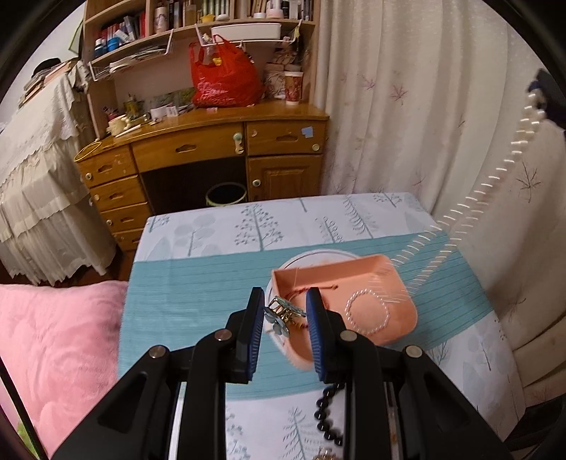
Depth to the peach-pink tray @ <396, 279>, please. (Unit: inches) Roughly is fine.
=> 11 in.
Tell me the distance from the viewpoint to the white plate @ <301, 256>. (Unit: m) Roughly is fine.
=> 0.36 m.
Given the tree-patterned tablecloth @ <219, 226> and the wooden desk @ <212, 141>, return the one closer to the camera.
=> The tree-patterned tablecloth.
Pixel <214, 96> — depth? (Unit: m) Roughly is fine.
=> 0.77 m.
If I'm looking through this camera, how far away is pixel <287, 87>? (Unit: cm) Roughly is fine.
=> 83 cm.
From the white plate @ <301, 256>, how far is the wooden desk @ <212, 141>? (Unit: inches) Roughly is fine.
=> 26 in.
